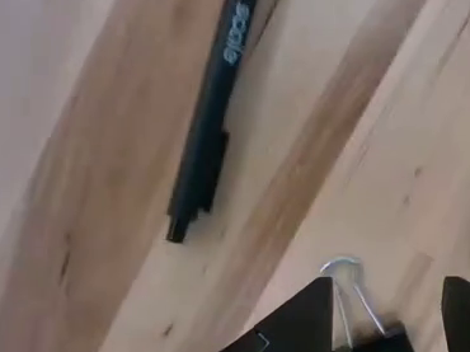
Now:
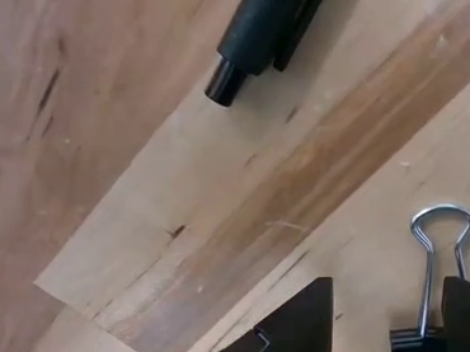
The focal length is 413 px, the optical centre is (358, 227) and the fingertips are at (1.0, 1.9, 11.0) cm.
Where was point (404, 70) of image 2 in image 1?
[281, 190]
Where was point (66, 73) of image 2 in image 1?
[74, 252]
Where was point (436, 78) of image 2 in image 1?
[301, 189]
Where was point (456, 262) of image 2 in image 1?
[357, 295]
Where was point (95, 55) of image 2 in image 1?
[91, 237]
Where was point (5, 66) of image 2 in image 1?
[35, 259]
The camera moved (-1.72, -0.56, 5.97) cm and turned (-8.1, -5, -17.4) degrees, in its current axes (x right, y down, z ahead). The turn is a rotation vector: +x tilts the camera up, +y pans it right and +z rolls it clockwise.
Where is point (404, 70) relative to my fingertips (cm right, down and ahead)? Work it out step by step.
Match in image 1: (281, 190)
Lens distortion: small
Without the rotation = (281, 190) rotated by (8.1, 5, 17.4) degrees = (339, 115)
Shift in x = 339 − 404 = -65 px
Pixels from centre = 339 − 358 = -19 px
Depth = (focal length × move right − pixels from centre × move ahead) ÷ shift = (413 × (-1.72) − (-19) × 5.97) ÷ (-65) = (-710.36 − (-113.43)) ÷ (-65) = -596.93 ÷ (-65) = 9.2 cm
Right of the camera = (x − centre x) × depth ÷ focal length = (404 − 358) × 9.2 ÷ 413 = 1.0 cm
Down from the camera = (y − centre y) × depth ÷ focal length = (70 − 227) × 9.2 ÷ 413 = -3.5 cm
From the fingertips = (right, down, depth) − fingertips = (1.0, -3.5, 9.2) − (1.0, 1.9, 11.0) = (0.0, -5.4, -1.8) cm
Between the fingers? no
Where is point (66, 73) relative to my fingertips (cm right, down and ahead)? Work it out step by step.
Match in image 1: (74, 252)
Lens distortion: small
Without the rotation = (74, 252) rotated by (8.1, 5, 17.4) degrees = (134, 117)
Shift in x = 134 − 66 = 68 px
Pixels from centre = 134 − 358 = -224 px
Depth = (focal length × move right − pixels from centre × move ahead) ÷ shift = (413 × (-1.72) − (-224) × 5.97) ÷ 68 = (-710.36 − (-1337.28)) ÷ 68 = 626.92 ÷ 68 = 9.2 cm
Right of the camera = (x − centre x) × depth ÷ focal length = (66 − 358) × 9.2 ÷ 413 = -6.5 cm
Down from the camera = (y − centre y) × depth ÷ focal length = (73 − 227) × 9.2 ÷ 413 = -3.4 cm
From the fingertips = (right, down, depth) − fingertips = (-6.5, -3.4, 9.2) − (1.0, 1.9, 11.0) = (-7.5, -5.3, -1.8) cm
Between the fingers? no
